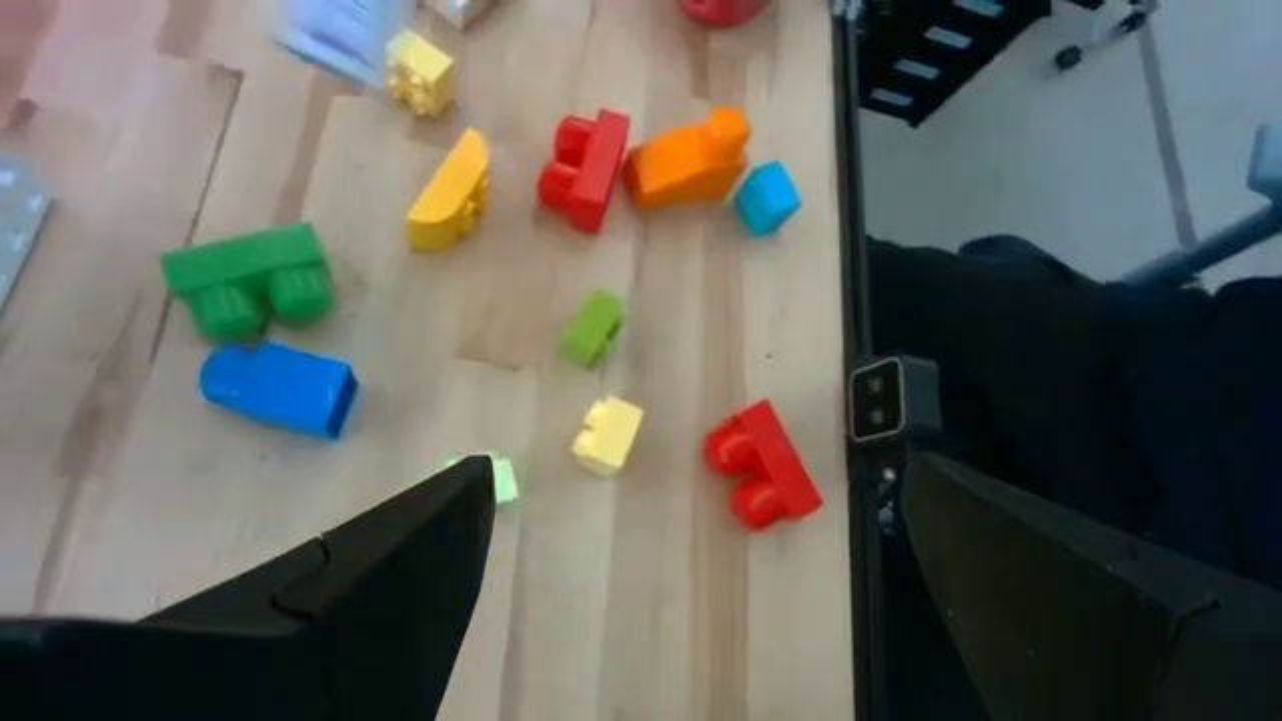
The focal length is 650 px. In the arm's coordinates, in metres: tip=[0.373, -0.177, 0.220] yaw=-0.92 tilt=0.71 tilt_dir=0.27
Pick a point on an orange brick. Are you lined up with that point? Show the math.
Orange brick: at (684, 169)
Where the gripper would land if it went straight down: (526, 540)
Gap right in the picture: about 0.076 m
Gap up in the picture: about 0.205 m
Picture right, in the arm's axes = (cos(yaw), sin(yaw)) = (cos(-0.92), sin(-0.92)) = (0.606, -0.796)
Picture up, in the arm's axes = (-sin(yaw), cos(yaw)) = (0.796, 0.606)
Move = gap right * picture right + gap up * picture up = 0.076 * (0.606, -0.796) + 0.205 * (0.796, 0.606) = (0.209, 0.064) m
Target = tip + move = (0.373, -0.177) + (0.209, 0.064) = (0.582, -0.113) m
Length of the move = sqrt(0.209^2 + 0.064^2) = 0.219 m
Lined up (within 0.02 m)? 0.219 >= 0.02, so no
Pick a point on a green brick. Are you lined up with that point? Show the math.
Green brick: at (251, 277)
Where the gripper would land if it went straight down: (526, 540)
Gap right in the picture: about -0.133 m
Gap up in the picture: about 0.111 m
Picture right, in the arm's axes = (cos(yaw), sin(yaw)) = (cos(-0.92), sin(-0.92)) = (0.606, -0.796)
Picture up, in the arm's axes = (-sin(yaw), cos(yaw)) = (0.796, 0.606)
Move = gap right * picture right + gap up * picture up = -0.133 * (0.606, -0.796) + 0.111 * (0.796, 0.606) = (0.008, 0.173) m
Target = tip + move = (0.373, -0.177) + (0.008, 0.173) = (0.381, -0.004) m
Length of the move = sqrt(0.008^2 + 0.173^2) = 0.173 m
Lined up (within 0.02 m)? 0.173 >= 0.02, so no
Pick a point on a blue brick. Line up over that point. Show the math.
Blue brick: at (277, 383)
Where the gripper would land if it went straight down: (526, 540)
Gap right in the picture: about -0.113 m
Gap up in the picture: about 0.062 m
Picture right, in the arm's axes = (cos(yaw), sin(yaw)) = (cos(-0.92), sin(-0.92)) = (0.606, -0.796)
Picture up, in the arm's axes = (-sin(yaw), cos(yaw)) = (0.796, 0.606)
Move = gap right * picture right + gap up * picture up = -0.113 * (0.606, -0.796) + 0.062 * (0.796, 0.606) = (-0.019, 0.128) m
Target = tip + move = (0.373, -0.177) + (-0.019, 0.128) = (0.354, -0.049) m
Length of the move = sqrt((-0.019)^2 + 0.128^2) = 0.129 m
Already lined up (within 0.02 m)? 0.129 >= 0.02, so no
